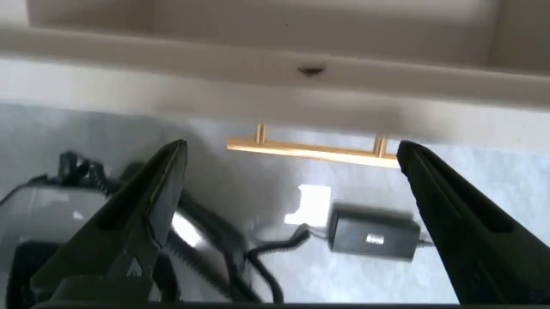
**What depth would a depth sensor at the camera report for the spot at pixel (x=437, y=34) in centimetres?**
27.1

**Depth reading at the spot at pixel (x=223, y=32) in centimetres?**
27.9

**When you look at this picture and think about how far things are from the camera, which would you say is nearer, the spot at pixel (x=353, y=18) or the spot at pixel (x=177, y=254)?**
spot at pixel (x=353, y=18)

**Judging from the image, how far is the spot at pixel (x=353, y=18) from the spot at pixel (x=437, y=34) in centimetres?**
8.4

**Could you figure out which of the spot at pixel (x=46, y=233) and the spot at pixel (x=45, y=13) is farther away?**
spot at pixel (x=46, y=233)

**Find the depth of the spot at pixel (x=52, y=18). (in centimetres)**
15.6

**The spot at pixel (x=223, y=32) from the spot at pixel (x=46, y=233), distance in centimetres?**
44.6

